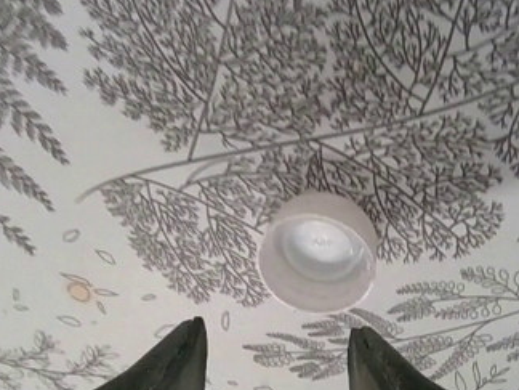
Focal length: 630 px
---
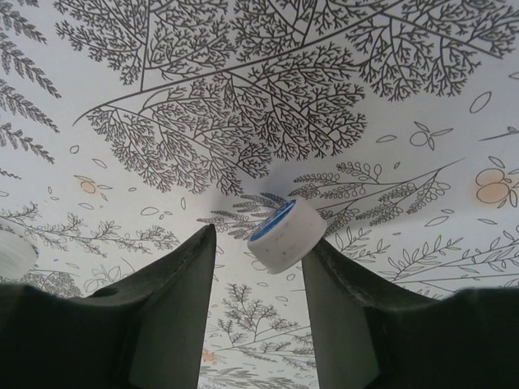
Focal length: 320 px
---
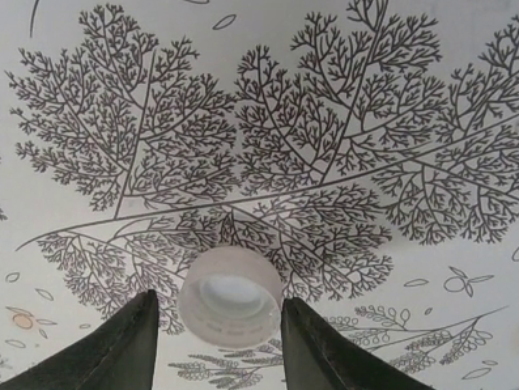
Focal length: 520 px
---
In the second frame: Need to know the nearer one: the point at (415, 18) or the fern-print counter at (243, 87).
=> That's the point at (415, 18).
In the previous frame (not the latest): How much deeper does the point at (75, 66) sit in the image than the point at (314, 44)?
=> Around 2.0 centimeters deeper.
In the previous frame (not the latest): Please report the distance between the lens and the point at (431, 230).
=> It's roughly 13.4 centimeters from the lens.
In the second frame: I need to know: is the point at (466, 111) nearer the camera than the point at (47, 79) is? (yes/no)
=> Yes
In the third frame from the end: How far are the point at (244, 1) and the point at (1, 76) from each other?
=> Looks like 7.2 centimeters.
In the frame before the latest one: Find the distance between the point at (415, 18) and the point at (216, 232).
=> Somewhere around 11.8 centimeters.
